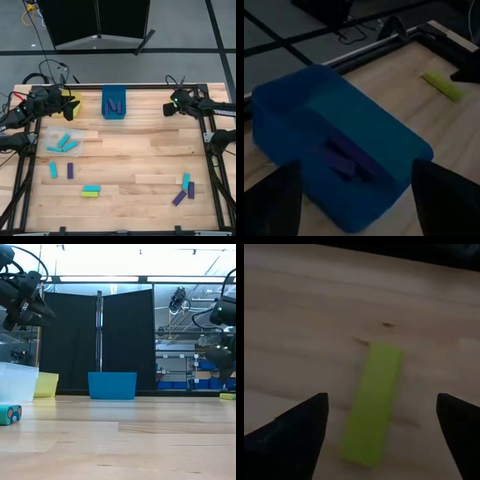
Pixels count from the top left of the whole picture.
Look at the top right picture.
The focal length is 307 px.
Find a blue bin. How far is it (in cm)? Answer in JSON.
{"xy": [307, 116], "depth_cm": 41.6}
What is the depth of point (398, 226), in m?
0.34
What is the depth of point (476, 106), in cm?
57.7
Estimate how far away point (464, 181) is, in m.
0.08
